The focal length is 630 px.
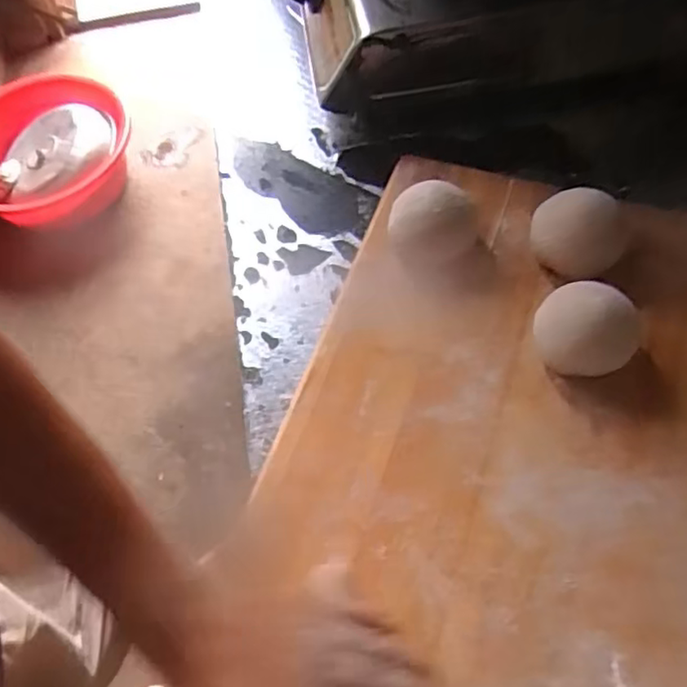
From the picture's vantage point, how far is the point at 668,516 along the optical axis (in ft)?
1.401

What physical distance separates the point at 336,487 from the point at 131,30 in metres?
2.282

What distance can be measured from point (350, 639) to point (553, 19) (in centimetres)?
54.9

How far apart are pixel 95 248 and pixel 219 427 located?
60.1 centimetres

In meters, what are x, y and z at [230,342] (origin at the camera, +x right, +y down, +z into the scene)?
(-0.262, -0.003, 1.460)

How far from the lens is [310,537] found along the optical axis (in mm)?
427

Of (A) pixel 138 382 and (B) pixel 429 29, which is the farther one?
(A) pixel 138 382

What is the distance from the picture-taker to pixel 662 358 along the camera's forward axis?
48.2 cm

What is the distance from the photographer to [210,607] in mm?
346

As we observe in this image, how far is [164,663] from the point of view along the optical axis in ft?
1.103

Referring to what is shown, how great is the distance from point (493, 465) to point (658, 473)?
0.363ft

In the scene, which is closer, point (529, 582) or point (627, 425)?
point (529, 582)

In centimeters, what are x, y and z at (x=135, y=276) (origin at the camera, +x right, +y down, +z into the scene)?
(-51.3, -16.6, 154.8)

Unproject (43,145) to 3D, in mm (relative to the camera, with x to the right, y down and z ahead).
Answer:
(-772, -509, 1601)

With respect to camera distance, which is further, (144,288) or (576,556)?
(144,288)

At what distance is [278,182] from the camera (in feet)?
2.071

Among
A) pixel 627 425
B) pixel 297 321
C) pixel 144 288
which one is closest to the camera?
pixel 627 425

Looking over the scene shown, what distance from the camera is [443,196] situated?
0.513 meters

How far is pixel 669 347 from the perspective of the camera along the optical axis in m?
0.485

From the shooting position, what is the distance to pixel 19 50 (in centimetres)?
199.9

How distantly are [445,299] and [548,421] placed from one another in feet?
0.410

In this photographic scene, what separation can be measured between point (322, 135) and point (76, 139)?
3.788 feet

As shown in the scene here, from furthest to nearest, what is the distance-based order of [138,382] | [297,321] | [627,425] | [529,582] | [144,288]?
1. [144,288]
2. [138,382]
3. [297,321]
4. [627,425]
5. [529,582]
